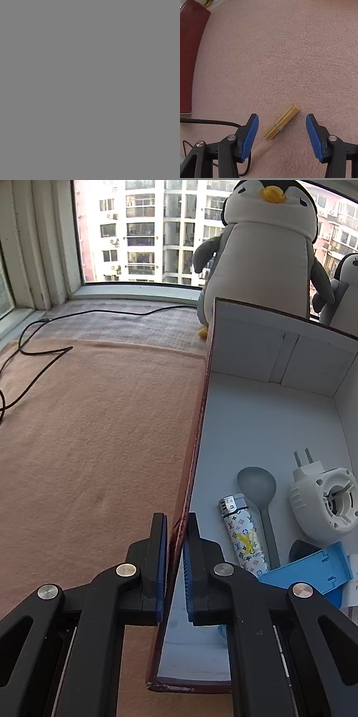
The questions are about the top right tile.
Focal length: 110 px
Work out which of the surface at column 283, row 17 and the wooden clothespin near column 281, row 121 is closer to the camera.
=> wooden clothespin near column 281, row 121
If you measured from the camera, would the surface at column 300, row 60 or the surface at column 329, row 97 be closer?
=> surface at column 329, row 97
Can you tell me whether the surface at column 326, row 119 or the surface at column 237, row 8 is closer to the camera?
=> surface at column 326, row 119
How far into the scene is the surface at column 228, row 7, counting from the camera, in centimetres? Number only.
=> 23.4
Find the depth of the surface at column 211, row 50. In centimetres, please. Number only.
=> 22.8
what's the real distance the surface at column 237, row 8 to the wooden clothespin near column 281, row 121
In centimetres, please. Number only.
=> 27.0
